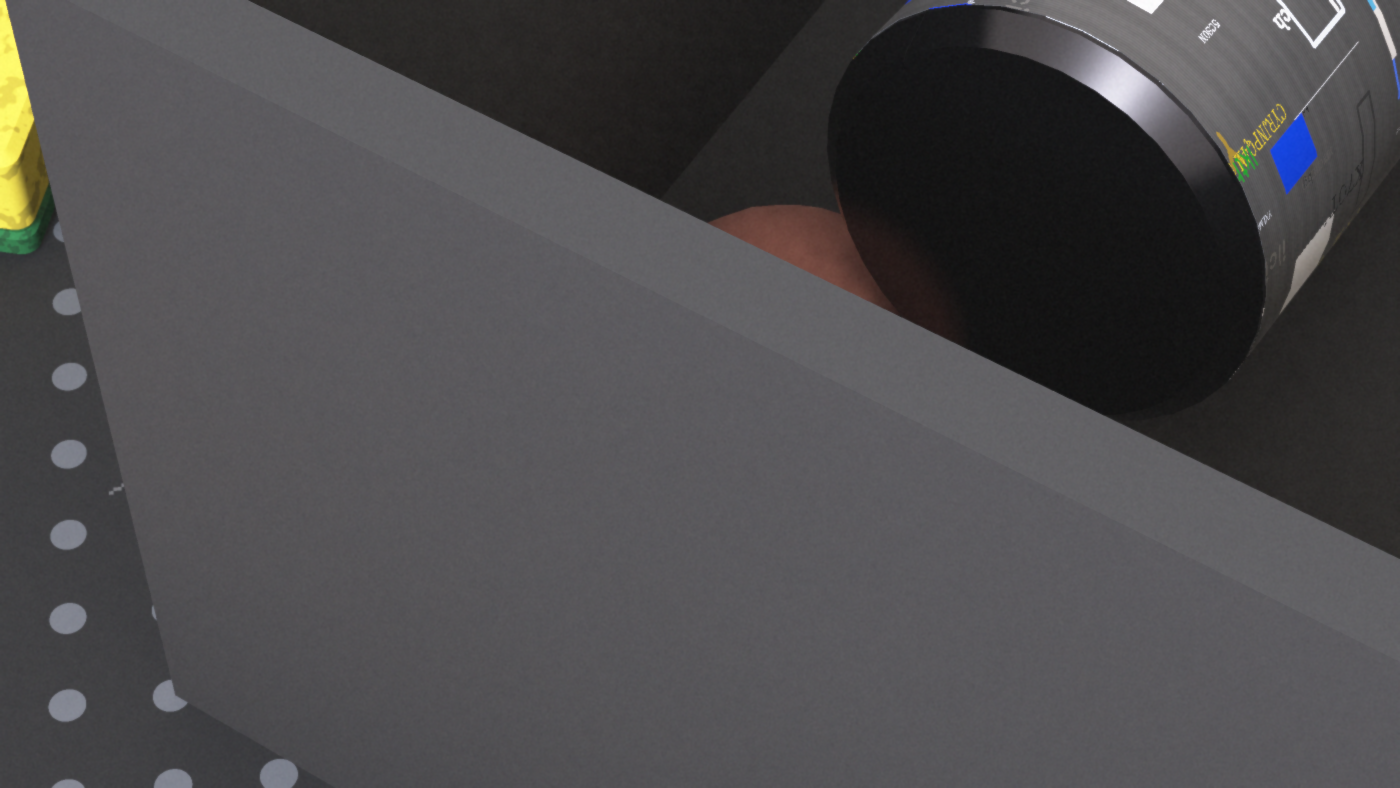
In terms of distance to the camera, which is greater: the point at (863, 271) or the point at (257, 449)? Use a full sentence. Comparing how far the point at (863, 271) and the point at (257, 449) are from the camera, the farther is the point at (863, 271).
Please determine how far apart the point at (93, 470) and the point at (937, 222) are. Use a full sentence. The point at (93, 470) and the point at (937, 222) sit about 16.2 cm from each other.
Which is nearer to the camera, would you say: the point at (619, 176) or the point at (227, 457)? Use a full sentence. Comparing the point at (619, 176) and the point at (227, 457), the smaller distance from the camera belongs to the point at (227, 457).
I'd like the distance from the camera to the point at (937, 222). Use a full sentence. The point at (937, 222) appears at a camera distance of 46.8 cm.
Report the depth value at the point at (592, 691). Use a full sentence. Along the camera's viewing axis, the point at (592, 691) is 42.2 cm out.
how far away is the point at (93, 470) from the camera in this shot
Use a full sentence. The camera sees the point at (93, 470) at a depth of 53.6 cm.
